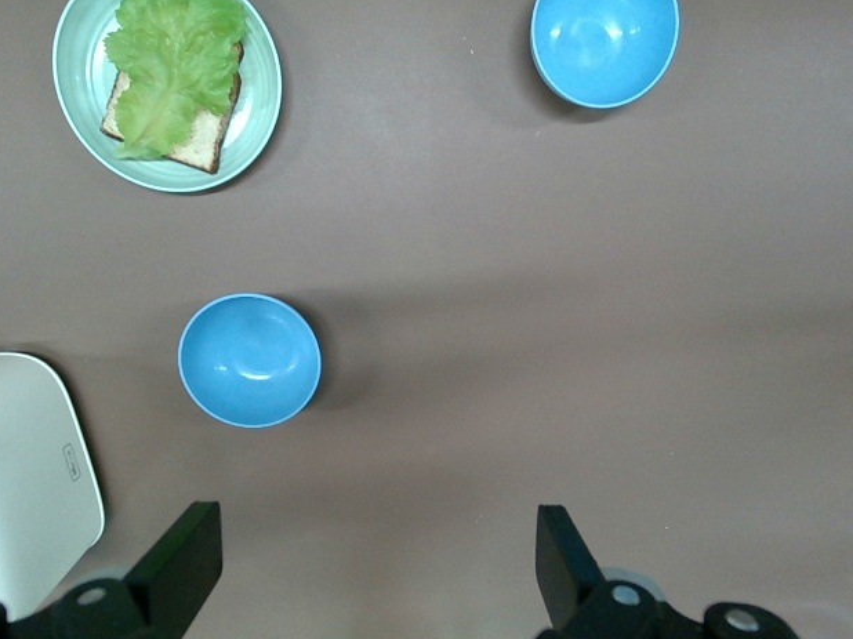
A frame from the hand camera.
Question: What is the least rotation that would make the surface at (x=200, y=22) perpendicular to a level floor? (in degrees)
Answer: 83

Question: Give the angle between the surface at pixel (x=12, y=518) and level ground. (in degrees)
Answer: 87

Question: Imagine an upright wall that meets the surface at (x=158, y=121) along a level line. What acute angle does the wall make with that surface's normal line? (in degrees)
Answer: 17

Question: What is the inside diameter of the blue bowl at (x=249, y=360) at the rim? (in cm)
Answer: 12

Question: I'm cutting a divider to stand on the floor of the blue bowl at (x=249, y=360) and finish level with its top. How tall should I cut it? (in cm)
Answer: 4

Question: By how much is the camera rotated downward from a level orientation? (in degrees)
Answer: 76

